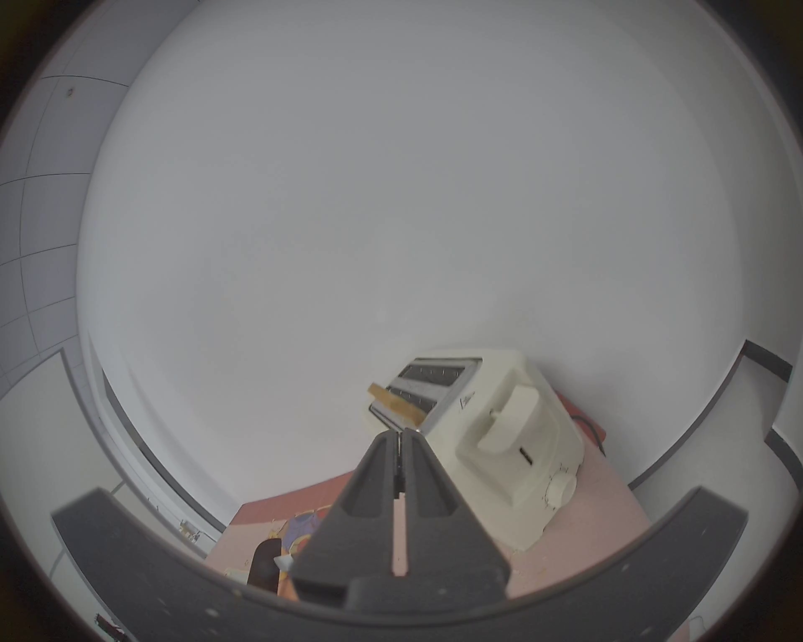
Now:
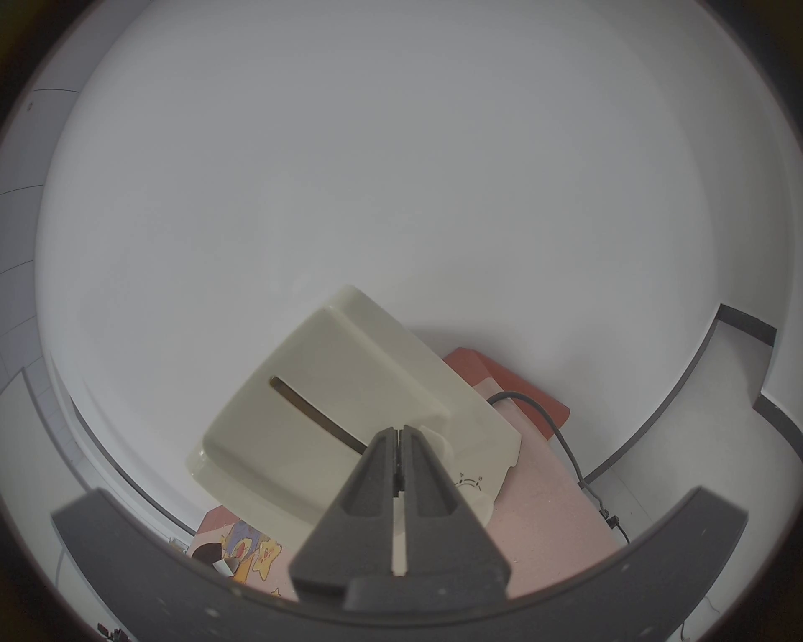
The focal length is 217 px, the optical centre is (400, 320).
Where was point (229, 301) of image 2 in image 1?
[338, 323]
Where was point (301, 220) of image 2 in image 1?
[418, 265]
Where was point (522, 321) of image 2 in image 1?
[578, 357]
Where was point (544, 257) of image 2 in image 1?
[600, 308]
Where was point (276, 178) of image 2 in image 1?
[396, 225]
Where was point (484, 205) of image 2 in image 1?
[561, 265]
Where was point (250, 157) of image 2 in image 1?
[370, 200]
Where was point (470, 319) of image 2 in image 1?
[540, 355]
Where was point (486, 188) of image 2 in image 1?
[564, 252]
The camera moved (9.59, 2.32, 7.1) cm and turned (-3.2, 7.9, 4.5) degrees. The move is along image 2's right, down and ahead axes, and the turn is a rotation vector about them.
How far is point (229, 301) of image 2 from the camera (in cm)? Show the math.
Same point in image 1: (338, 323)
Lens distortion: too large to triangulate
Depth: about 26.2 cm
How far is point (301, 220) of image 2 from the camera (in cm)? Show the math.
Same point in image 1: (418, 265)
Lens distortion: too large to triangulate
Depth: about 23.6 cm
